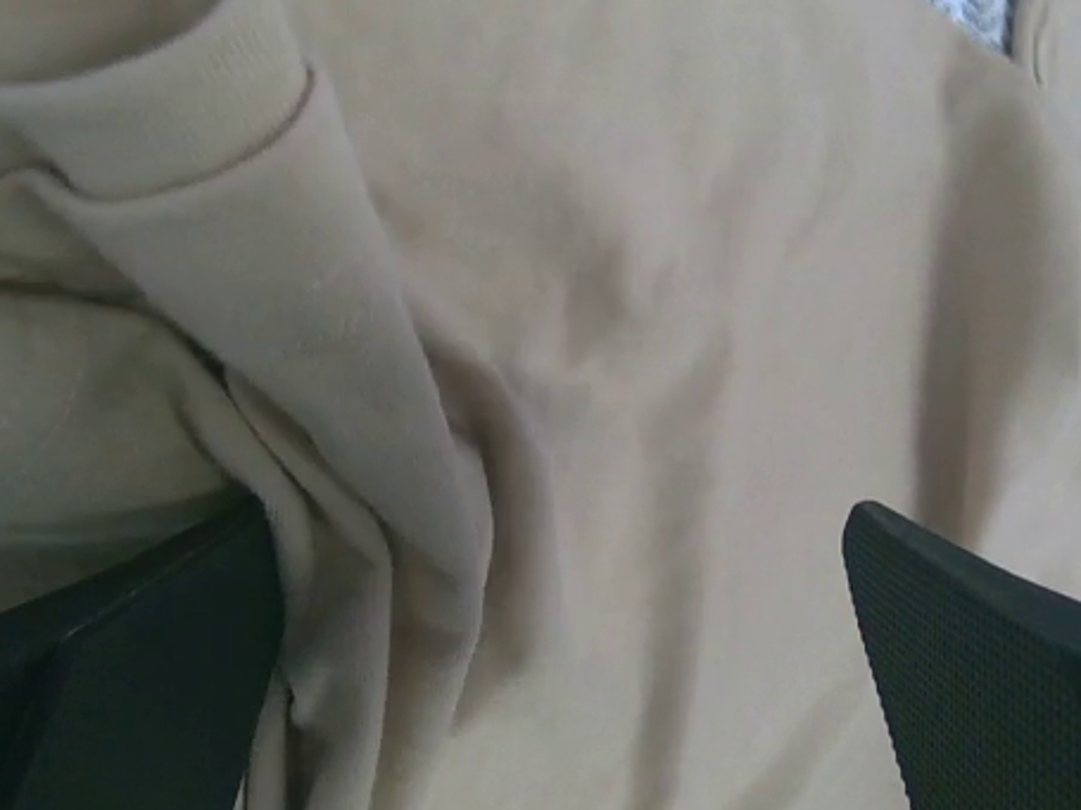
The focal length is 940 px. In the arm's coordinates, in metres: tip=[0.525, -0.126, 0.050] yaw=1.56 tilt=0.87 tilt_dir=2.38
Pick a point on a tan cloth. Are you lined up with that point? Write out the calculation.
Tan cloth: pixel (673, 248)
Spot straight below the gripper: (473, 472)
Offset right in the picture ≈ 0.050 m
Offset up in the picture ≈ 0.038 m
Picture right, in the arm's axes = (cos(yaw), sin(yaw)) = (cos(1.56), sin(1.56)) = (0.011, 1.000)
Picture up, in the arm's axes = (-sin(yaw), cos(yaw)) = (-1.000, 0.011)
Move = offset right × picture right + offset up × picture up = 0.050 × (0.011, 1.000) + 0.038 × (-1.000, 0.011) = (-0.037, 0.050) m
Goal = tip + move = (0.525, -0.126) + (-0.037, 0.050) = (0.488, -0.076) m
Distance to move = √((-0.037)² + 0.050²) = 0.062 m
Lined up (within 0.02 m)? 0.062 ≥ 0.02, so no
